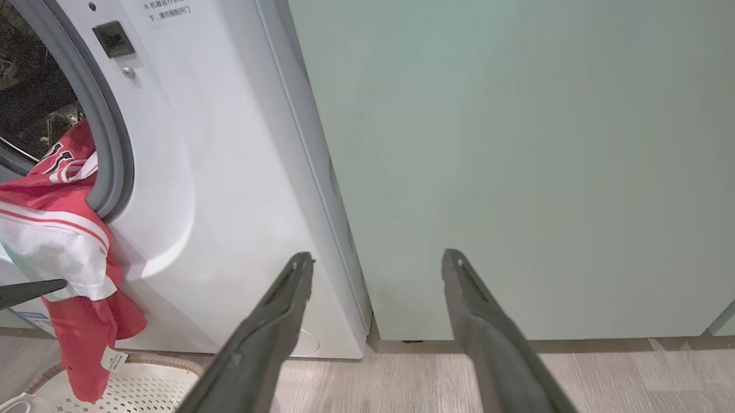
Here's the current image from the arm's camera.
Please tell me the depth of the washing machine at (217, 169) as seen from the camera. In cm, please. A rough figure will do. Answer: 27 cm
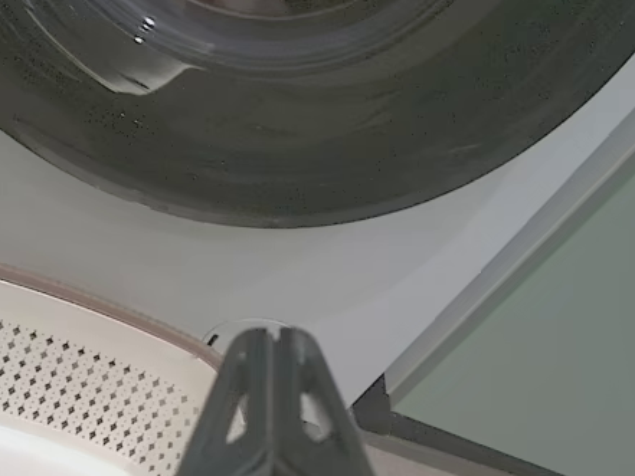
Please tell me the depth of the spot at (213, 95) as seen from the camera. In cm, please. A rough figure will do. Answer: 46 cm
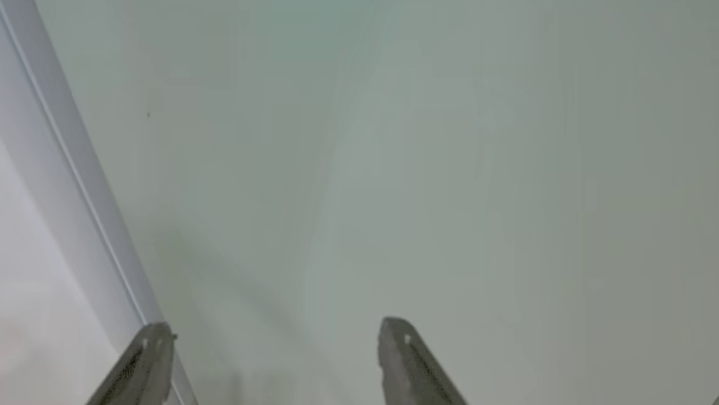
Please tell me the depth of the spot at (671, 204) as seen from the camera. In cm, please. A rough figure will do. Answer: 30 cm
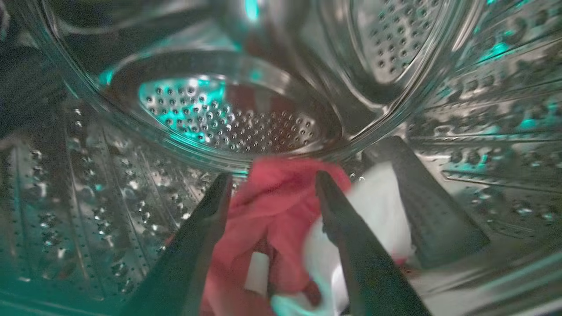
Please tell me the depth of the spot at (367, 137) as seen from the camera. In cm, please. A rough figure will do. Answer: 36 cm
